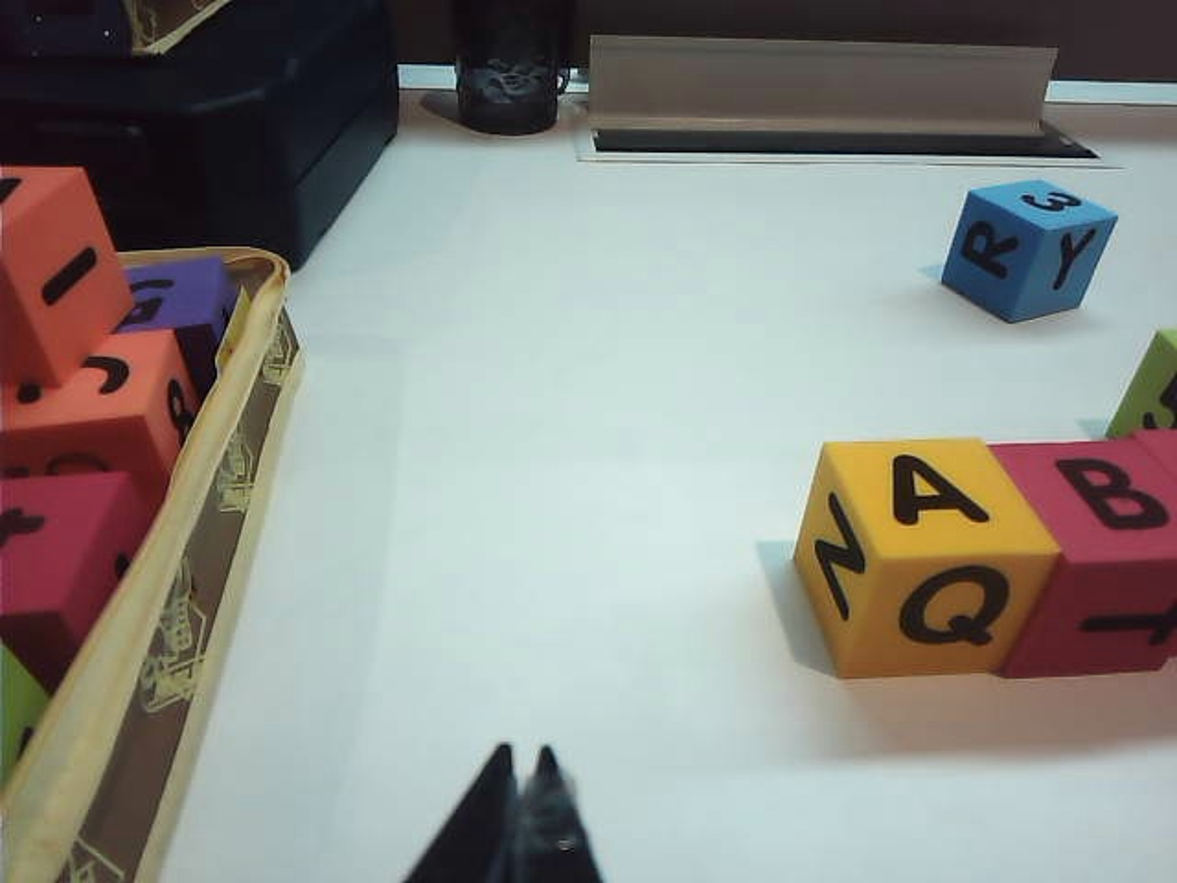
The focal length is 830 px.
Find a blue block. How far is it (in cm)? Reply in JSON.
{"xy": [1028, 247], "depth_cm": 40.0}
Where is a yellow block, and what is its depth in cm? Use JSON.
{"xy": [929, 556], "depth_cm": 21.9}
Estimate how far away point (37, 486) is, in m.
0.222
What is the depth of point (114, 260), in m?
0.284
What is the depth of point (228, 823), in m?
0.207
